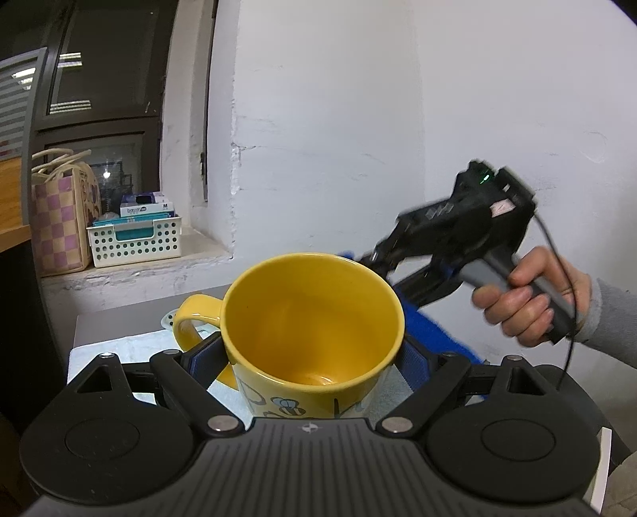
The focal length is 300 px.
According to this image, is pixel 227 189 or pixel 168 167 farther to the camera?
pixel 168 167

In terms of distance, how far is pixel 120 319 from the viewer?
37.0 cm

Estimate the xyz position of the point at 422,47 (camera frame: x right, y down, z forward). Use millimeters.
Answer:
(335, -665, 682)

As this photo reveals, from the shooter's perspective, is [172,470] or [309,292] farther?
[309,292]

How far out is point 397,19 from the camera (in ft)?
2.099

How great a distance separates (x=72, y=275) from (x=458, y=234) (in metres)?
0.607

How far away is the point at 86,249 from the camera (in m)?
0.455

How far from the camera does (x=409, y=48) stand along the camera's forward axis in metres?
0.681

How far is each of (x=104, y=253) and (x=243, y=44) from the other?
1.669ft

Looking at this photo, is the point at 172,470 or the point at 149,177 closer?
the point at 172,470

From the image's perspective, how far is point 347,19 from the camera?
0.573 meters

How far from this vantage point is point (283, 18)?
50.2cm

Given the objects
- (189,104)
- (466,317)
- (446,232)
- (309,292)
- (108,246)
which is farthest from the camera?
(189,104)

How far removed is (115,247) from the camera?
0.479m

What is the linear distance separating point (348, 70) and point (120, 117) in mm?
1052

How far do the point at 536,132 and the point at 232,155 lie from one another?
2.240 feet

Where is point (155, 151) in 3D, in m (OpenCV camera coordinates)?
(-0.711, -0.512, 1.136)

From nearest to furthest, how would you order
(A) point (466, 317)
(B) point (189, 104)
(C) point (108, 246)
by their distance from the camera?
(C) point (108, 246) → (A) point (466, 317) → (B) point (189, 104)

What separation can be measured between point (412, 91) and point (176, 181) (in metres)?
1.016

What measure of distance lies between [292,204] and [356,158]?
0.201m

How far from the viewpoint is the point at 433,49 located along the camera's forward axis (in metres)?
0.654

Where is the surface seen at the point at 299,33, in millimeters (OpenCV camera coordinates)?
(-30, -534, 530)

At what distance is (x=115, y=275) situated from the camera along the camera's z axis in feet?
1.536
